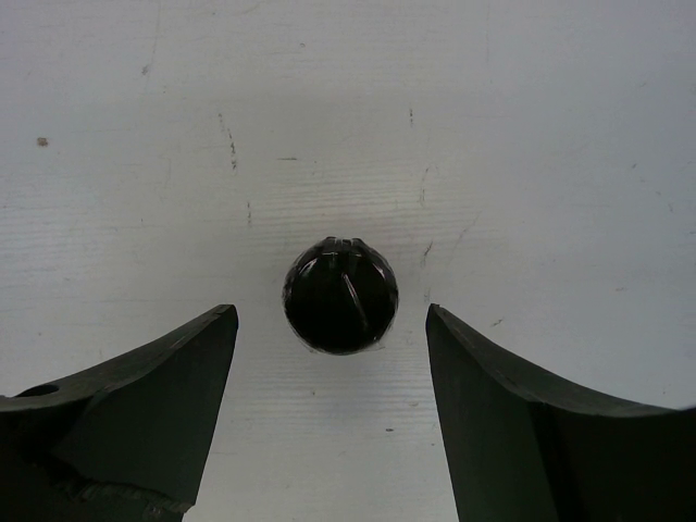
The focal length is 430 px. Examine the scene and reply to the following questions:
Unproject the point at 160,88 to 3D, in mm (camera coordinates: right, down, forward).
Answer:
(-109, -104, 246)

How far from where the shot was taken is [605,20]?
24.5cm

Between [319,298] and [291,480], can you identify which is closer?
[319,298]

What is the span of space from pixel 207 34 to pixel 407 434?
265 mm

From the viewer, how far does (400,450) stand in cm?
26.1

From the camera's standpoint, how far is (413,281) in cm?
25.4

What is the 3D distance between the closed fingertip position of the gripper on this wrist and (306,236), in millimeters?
110

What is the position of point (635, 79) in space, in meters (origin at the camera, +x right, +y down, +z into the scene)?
(0.169, -0.110, 0.247)

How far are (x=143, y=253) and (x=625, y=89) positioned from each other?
0.988 feet

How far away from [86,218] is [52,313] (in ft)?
0.203

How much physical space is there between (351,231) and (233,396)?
12.3 cm

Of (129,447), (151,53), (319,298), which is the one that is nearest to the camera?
(129,447)

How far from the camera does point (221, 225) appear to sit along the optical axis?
0.251 meters

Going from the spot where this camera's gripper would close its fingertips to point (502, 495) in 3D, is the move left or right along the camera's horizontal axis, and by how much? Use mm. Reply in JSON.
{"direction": "right", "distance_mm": 35}

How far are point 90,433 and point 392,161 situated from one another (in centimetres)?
21.4

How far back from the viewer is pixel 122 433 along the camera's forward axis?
0.076 m

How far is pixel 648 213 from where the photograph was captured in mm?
252

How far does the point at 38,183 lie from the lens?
249 mm

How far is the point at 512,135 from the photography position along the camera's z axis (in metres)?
0.249

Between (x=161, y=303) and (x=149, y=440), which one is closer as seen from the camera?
(x=149, y=440)

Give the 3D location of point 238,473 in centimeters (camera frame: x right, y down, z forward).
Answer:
(-6.8, 12.8, 26.2)

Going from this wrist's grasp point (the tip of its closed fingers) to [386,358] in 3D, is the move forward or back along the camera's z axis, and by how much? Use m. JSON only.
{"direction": "forward", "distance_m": 0.108}

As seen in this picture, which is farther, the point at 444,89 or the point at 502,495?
the point at 444,89

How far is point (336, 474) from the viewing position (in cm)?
26.2

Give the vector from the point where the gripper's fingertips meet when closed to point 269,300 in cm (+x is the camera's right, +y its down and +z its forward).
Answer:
(-4.1, 0.3, 10.5)

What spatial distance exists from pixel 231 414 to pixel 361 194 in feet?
0.509

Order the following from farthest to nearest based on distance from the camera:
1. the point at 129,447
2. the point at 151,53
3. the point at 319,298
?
the point at 151,53, the point at 319,298, the point at 129,447
